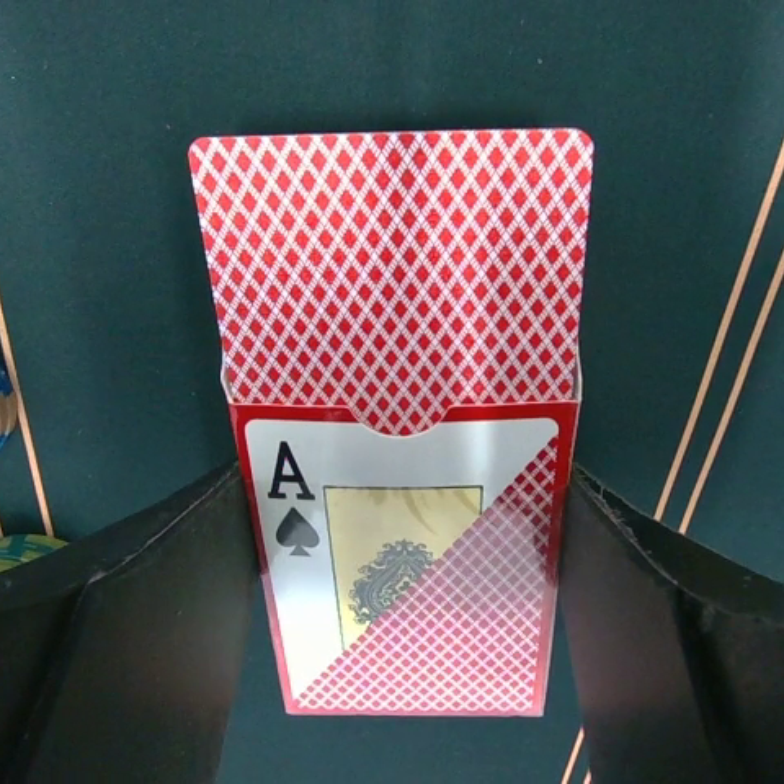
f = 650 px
Where along the depth axis is the red playing-card box, counting from the camera? Tell me briefly. Answer: The estimated depth of the red playing-card box from the camera is 4.2 in.
How wide does the hand have to open to take the red playing-card box? Tell me briefly. Answer: The estimated width of the red playing-card box is 2.5 in.
